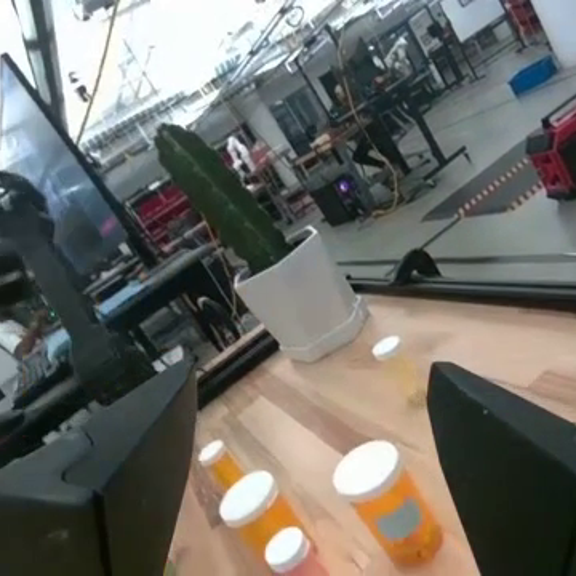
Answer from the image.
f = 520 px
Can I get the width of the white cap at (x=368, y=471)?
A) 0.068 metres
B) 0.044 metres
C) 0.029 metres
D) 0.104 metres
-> B
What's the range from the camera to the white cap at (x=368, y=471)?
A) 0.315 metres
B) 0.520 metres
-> A
